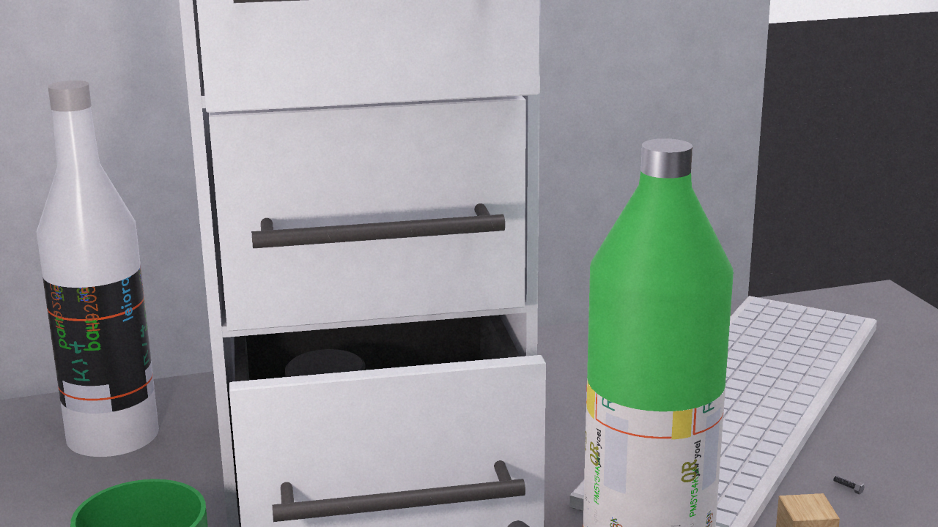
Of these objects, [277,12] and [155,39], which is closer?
[277,12]

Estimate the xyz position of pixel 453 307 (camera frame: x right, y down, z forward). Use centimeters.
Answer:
(-1.1, 3.1, 88.1)

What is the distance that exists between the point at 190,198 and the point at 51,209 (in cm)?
47.1

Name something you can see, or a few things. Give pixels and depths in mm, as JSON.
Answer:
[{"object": "bolt", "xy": [851, 484], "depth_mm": 980}]

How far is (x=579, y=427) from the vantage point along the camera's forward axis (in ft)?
3.543

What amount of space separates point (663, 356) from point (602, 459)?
0.089 meters

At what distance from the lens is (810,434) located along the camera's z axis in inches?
41.62

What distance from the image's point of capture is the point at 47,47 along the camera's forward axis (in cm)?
134.9

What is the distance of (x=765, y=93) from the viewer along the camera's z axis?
4.787 m

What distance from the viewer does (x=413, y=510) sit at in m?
0.858

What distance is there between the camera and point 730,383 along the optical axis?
1115 mm

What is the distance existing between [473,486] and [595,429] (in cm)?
8.8

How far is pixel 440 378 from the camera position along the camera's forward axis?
0.826m

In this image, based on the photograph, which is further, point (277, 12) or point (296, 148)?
point (296, 148)

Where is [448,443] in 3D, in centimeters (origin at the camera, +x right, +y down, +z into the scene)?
(-1.3, 12.0, 84.4)

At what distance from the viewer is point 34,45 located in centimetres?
134.5

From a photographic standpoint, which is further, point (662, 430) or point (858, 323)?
point (858, 323)

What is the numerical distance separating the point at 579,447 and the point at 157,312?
639 millimetres
